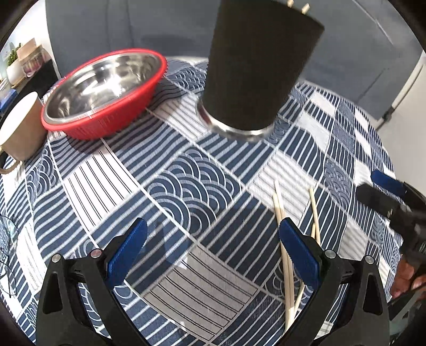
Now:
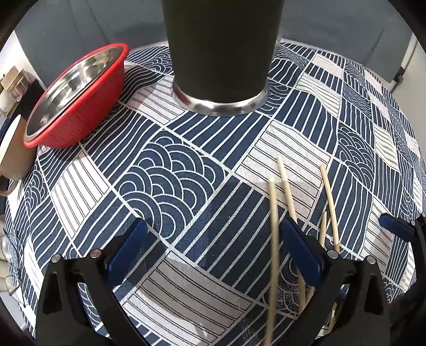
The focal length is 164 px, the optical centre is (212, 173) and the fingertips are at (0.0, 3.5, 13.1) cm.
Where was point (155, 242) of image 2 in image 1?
[183, 238]
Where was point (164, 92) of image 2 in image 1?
[189, 109]
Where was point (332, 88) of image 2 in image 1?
[324, 125]
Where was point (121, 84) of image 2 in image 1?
[152, 94]
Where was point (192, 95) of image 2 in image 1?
[217, 119]
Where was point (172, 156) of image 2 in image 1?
[200, 169]
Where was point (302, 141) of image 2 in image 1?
[297, 169]
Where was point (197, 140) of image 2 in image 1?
[221, 158]
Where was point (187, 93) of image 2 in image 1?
[212, 116]
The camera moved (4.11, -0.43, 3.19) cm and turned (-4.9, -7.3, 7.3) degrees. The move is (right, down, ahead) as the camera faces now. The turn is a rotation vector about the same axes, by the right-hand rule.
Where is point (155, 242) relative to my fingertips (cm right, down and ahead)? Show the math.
In image 1: (183, 238)
Lens distortion: too large to triangulate
Depth ~ 10.9 cm
Right of the camera ~ -4.2 cm
Down from the camera ~ 5.1 cm
From the fingertips = (right, down, depth) - fingertips = (-4.2, 5.1, 10.9) - (0.0, 3.5, 13.1) = (-4.2, 1.6, -2.2) cm
Between the fingers? maybe
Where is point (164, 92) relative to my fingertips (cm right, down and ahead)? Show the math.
In image 1: (189, 109)
Lens distortion: too large to triangulate
Depth ~ 17.2 cm
Right of the camera ~ -5.6 cm
Down from the camera ~ -9.6 cm
From the fingertips = (right, down, depth) - fingertips = (-5.6, -9.6, 17.2) - (0.0, 3.5, 13.1) = (-5.6, -13.1, 4.1) cm
Between the fingers? no
